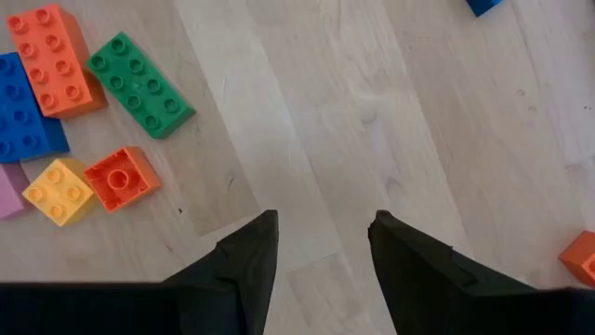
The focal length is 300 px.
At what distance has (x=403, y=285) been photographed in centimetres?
8.1

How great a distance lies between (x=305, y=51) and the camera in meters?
0.218

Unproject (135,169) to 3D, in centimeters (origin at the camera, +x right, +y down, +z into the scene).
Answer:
(-10.5, 0.0, 19.4)

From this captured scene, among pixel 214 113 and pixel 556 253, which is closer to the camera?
pixel 214 113

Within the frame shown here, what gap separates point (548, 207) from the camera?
0.778ft

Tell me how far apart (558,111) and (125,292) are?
0.307 m

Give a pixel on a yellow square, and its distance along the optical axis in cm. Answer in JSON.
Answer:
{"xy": [59, 190], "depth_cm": 19.1}

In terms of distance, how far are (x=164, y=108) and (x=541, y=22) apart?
286 mm

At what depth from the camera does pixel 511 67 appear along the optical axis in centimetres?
23.0

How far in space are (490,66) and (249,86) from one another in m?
0.184

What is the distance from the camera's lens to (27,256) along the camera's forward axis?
21.0 cm

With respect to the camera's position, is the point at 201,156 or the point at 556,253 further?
the point at 556,253

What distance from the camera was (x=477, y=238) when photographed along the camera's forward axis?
0.768 feet

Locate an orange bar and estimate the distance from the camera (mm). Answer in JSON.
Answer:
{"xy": [49, 61], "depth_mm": 187}

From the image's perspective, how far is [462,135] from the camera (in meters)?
0.230

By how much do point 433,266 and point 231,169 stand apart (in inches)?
6.76

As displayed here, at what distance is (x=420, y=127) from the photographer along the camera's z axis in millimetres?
227

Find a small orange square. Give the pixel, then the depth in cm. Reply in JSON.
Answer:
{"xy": [121, 177], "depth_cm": 19.4}

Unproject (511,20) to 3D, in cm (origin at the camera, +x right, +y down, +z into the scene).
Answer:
(16.4, -11.4, 22.8)

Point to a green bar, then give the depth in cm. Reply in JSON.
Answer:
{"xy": [140, 86], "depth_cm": 19.2}
